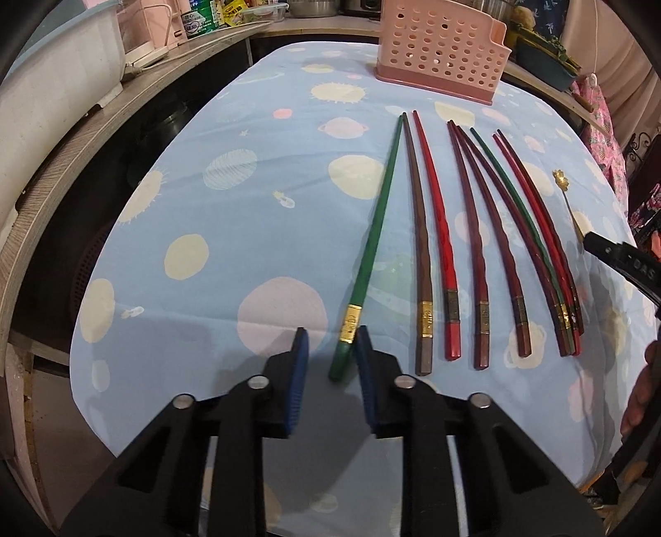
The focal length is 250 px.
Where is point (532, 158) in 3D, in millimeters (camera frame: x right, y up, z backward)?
(241, 131, -211)

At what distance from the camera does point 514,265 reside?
14.5 centimetres

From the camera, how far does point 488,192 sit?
0.172 m

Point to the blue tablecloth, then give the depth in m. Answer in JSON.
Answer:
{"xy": [248, 207], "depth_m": 0.164}

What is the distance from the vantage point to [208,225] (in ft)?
0.521

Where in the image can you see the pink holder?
(442, 46)

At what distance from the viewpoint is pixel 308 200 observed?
16.6 centimetres

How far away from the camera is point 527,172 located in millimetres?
196

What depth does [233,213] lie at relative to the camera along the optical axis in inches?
6.39

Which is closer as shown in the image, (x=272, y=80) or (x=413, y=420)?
(x=413, y=420)

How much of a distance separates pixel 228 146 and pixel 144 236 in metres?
0.107

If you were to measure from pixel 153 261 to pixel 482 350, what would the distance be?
0.717 feet

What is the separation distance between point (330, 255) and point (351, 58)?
384 millimetres

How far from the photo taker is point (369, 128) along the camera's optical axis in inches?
8.13

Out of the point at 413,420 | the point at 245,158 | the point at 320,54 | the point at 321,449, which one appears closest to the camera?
the point at 413,420

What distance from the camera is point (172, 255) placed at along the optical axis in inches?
5.87

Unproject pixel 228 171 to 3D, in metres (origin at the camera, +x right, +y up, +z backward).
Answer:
(-0.082, 0.077, -0.181)

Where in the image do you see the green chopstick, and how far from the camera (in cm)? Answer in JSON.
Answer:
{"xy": [374, 244], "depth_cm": 15.1}

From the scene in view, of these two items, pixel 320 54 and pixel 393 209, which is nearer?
pixel 393 209

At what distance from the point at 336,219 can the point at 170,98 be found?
53.4 cm
